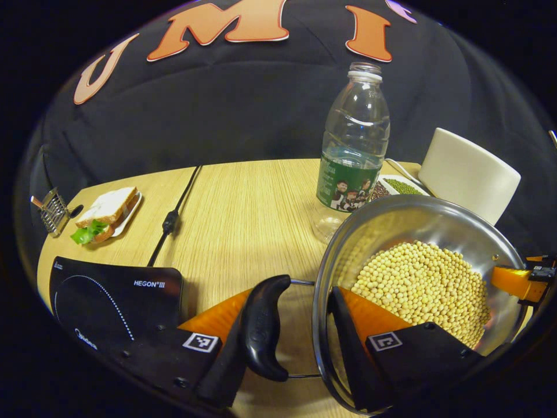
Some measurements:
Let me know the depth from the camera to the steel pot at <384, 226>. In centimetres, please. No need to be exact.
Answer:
18 centimetres
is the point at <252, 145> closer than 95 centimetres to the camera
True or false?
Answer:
True
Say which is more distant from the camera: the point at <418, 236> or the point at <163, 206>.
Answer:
The point at <163, 206>
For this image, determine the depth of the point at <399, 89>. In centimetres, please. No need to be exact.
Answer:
28 centimetres
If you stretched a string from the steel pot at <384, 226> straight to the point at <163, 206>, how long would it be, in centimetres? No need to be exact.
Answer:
34 centimetres
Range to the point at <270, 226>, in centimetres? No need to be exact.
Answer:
25 centimetres
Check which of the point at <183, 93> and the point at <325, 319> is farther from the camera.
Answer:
The point at <183, 93>
